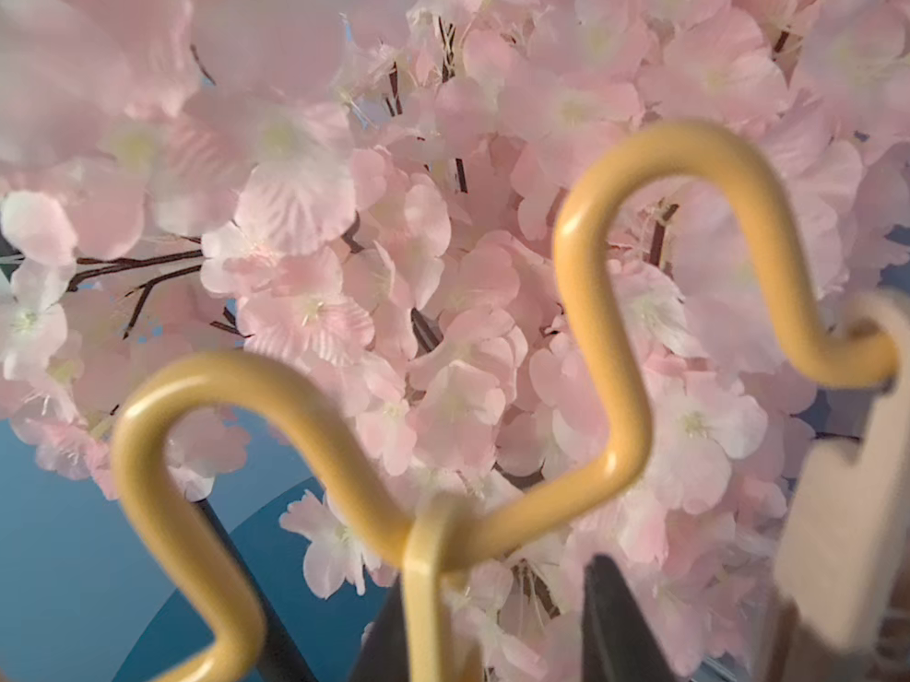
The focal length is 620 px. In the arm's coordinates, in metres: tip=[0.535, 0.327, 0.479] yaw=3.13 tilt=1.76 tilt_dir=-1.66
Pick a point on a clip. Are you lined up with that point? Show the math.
Clip: at (428, 642)
Spot straight below the gripper: (498, 605)
Gap right in the image ~ -0.006 m
Gap up in the image ~ -0.014 m
Image right, in the arm's axes = (cos(yaw), sin(yaw)) = (cos(3.13), sin(3.13)) = (-1.000, 0.012)
Image up, in the arm's axes = (-sin(yaw), cos(yaw)) = (-0.012, -1.000)
Move = gap right * image right + gap up * image up = -0.006 * (-1.000, 0.012) + (-0.014) * (-0.012, -1.000) = (0.006, 0.014) m
Target = tip + move = (0.535, 0.327) + (0.006, 0.014) = (0.541, 0.341) m
Distance to move = sqrt(0.006**2 + 0.014**2) = 0.015 m
Lined up (within 0.02 m)? 0.015 < 0.02, so yes
